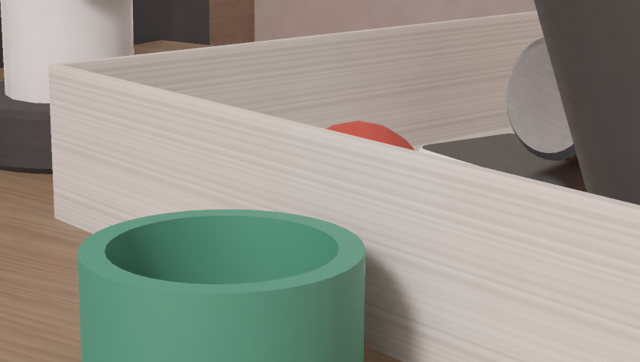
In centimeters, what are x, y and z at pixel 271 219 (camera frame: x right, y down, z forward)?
(-1.7, 1.4, 46.2)

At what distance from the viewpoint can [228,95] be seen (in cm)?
68.5

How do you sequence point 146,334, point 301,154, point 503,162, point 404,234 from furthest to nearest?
1. point 503,162
2. point 301,154
3. point 404,234
4. point 146,334

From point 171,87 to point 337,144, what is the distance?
0.21m

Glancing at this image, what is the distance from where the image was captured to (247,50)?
2.258 feet

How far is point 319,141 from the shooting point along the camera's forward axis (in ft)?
1.56

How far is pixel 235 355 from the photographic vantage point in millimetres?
388

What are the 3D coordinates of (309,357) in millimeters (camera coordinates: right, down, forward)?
(-3, 54, 398)

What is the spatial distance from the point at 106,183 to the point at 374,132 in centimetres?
13.2

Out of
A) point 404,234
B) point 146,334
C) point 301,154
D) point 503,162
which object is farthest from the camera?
point 503,162

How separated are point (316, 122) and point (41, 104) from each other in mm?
154

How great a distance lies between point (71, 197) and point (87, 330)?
218mm

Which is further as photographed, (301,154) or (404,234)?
(301,154)

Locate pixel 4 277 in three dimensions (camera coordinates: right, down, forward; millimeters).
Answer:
(-131, 40, 546)

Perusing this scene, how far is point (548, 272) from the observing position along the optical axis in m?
0.40

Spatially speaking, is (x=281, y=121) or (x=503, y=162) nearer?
(x=281, y=121)

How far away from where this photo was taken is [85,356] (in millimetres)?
417

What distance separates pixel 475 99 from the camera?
0.81m

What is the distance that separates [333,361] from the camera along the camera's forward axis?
40.6 cm

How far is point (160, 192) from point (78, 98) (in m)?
0.07

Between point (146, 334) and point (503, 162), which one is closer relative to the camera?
point (146, 334)

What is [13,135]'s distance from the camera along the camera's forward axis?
2.345ft

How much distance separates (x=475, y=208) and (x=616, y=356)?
2.62 inches
